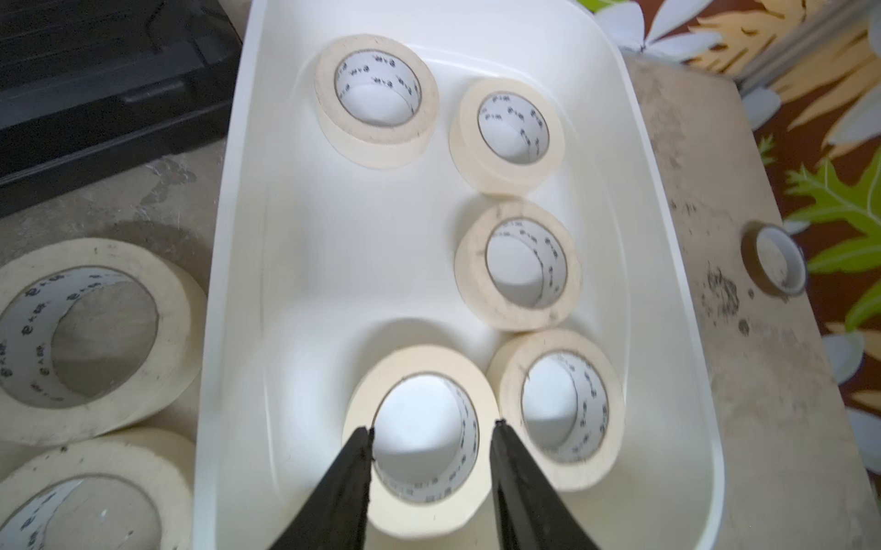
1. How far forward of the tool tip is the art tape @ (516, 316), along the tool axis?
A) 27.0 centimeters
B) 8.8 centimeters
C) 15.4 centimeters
C
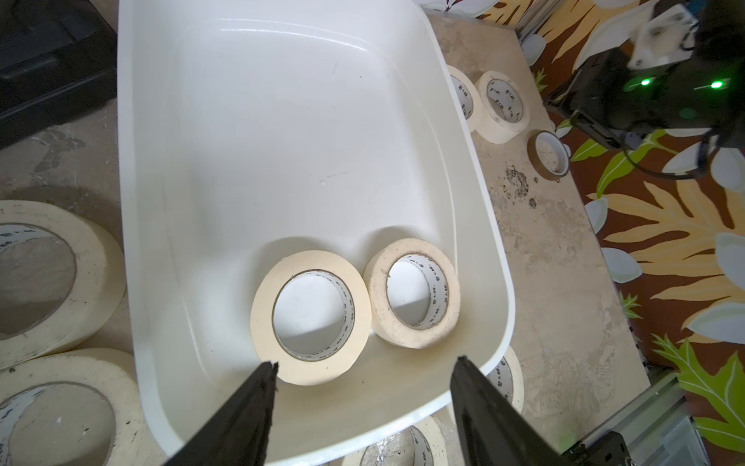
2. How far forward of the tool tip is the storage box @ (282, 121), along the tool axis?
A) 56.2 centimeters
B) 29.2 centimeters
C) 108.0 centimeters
B
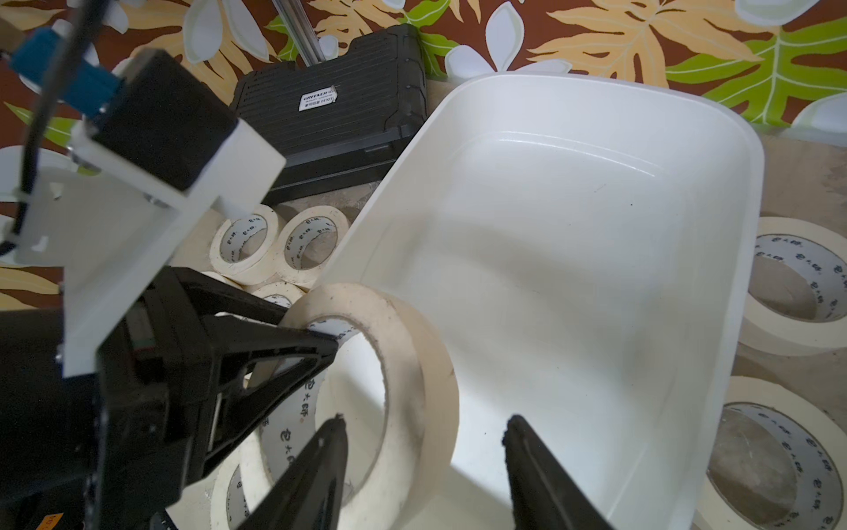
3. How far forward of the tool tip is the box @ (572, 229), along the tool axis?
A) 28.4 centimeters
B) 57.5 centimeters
A
